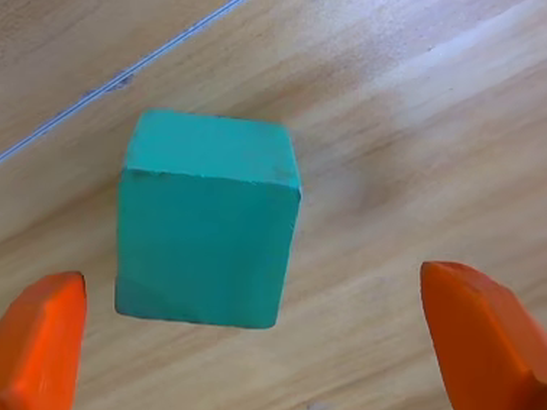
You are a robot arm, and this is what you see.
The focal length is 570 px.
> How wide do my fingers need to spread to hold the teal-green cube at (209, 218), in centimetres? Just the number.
4.0
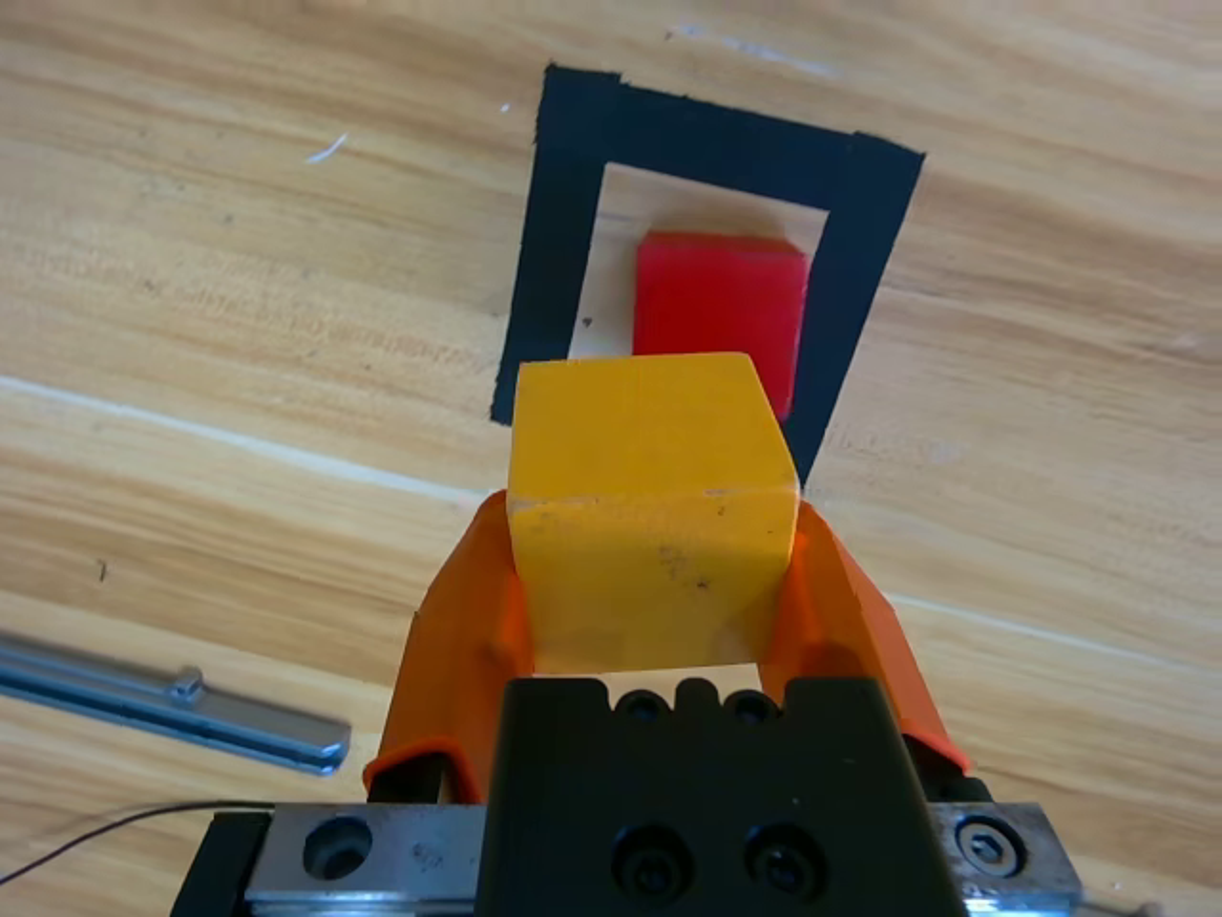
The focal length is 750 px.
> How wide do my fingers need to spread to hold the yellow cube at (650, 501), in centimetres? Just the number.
4.4
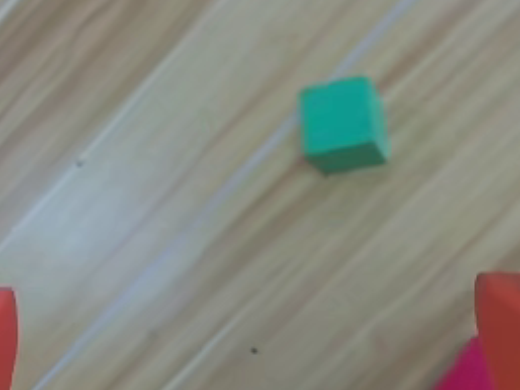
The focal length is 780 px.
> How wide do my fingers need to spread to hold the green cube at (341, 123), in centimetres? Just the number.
4.7
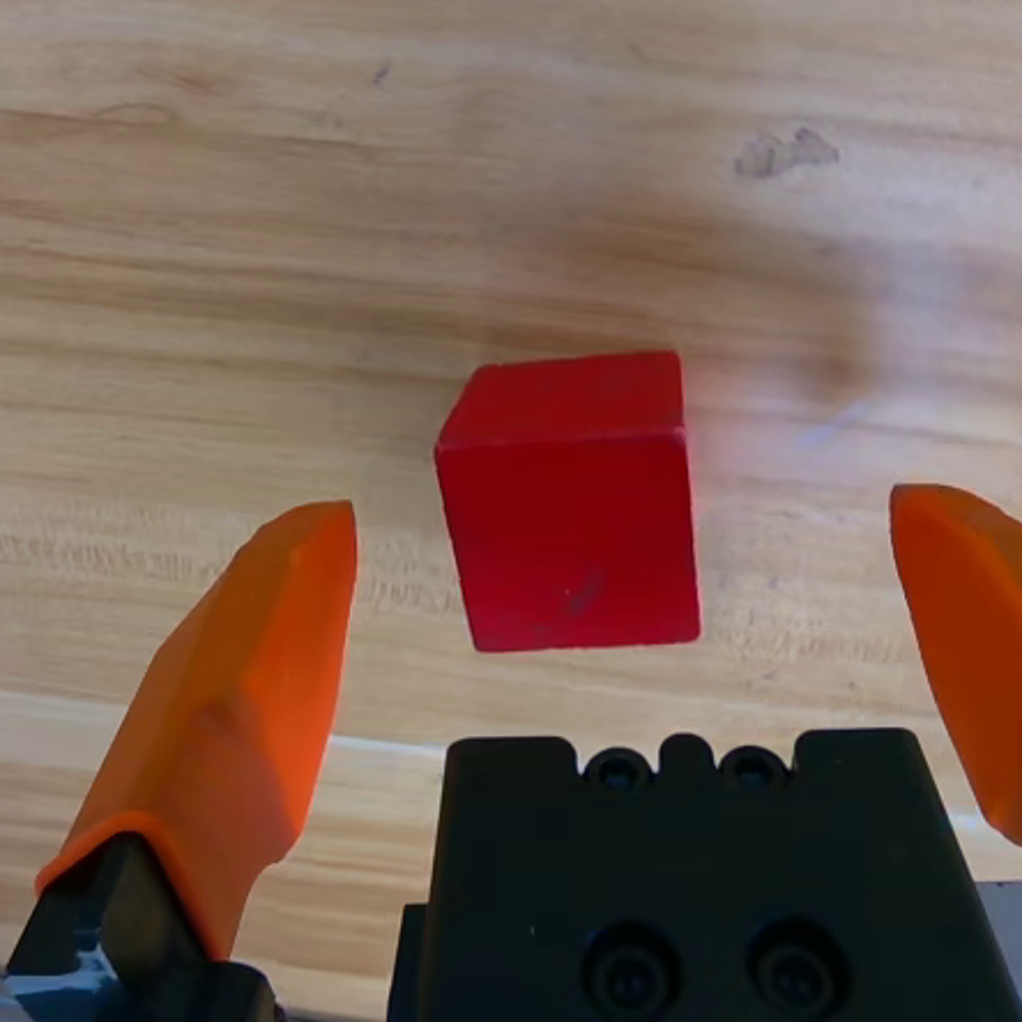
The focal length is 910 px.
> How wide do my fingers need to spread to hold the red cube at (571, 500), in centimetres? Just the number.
4.0
